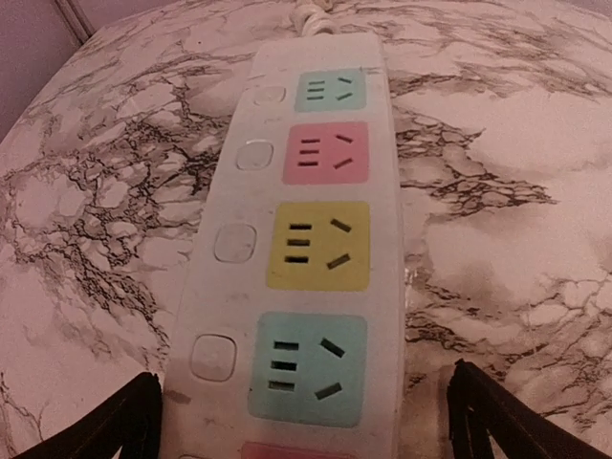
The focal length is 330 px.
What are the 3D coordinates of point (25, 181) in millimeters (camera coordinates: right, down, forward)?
(-251, -42, 230)

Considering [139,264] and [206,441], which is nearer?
[206,441]

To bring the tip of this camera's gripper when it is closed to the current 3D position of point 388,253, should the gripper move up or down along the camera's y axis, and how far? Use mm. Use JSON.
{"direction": "up", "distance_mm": 43}

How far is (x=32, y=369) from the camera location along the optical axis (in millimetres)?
137

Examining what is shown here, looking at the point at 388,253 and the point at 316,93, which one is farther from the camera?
the point at 316,93

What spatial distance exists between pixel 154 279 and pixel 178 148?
3.49 inches

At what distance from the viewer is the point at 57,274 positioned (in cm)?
16.7

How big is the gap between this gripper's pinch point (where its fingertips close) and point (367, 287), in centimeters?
3.9

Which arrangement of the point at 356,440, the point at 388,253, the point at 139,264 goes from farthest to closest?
the point at 139,264 → the point at 388,253 → the point at 356,440

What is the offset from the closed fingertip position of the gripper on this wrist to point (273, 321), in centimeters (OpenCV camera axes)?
(-0.9, -2.4, 0.1)

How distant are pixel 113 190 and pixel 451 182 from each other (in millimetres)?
201

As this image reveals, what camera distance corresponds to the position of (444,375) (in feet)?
0.355

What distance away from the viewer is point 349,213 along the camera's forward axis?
11.1cm

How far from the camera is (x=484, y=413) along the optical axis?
72 mm

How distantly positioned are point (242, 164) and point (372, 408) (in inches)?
3.96

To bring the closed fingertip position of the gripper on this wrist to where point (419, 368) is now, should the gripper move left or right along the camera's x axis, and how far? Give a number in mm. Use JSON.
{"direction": "right", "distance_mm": 45}

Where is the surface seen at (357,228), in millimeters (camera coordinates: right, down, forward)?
(19, 0, 108)

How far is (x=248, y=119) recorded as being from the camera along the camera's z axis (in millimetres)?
147

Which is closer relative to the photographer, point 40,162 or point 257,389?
point 257,389

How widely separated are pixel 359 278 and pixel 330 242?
1.6 centimetres

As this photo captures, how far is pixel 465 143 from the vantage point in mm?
160

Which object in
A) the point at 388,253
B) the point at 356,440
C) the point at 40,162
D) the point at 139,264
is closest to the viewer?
the point at 356,440

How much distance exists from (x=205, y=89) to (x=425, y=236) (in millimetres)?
189

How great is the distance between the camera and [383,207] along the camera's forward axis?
11.0 centimetres

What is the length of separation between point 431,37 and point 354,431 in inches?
10.41

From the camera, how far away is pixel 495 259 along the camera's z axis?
0.126 m

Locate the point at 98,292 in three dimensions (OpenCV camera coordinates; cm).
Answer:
(-10.9, 3.5, 15.5)
